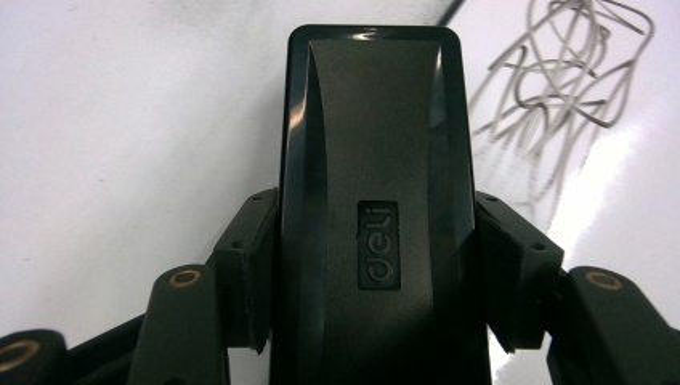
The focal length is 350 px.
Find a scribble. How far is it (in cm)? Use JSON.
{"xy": [563, 71], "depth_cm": 12.6}
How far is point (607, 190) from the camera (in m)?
0.115
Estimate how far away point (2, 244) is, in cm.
12.2
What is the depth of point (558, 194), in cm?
11.5
